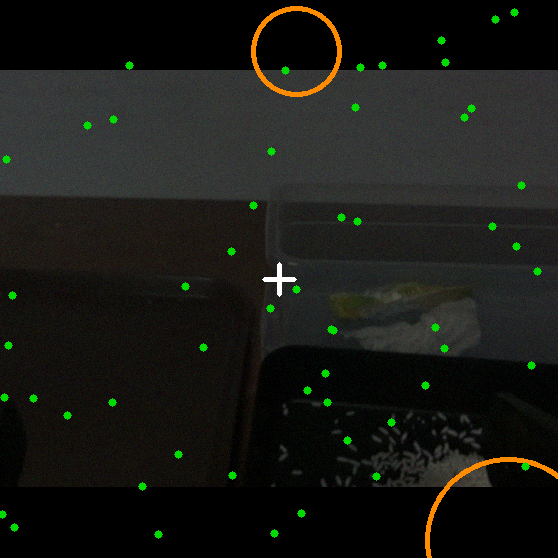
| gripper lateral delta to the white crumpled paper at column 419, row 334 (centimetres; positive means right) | 12 |
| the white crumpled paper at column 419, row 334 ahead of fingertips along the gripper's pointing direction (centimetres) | 21 |
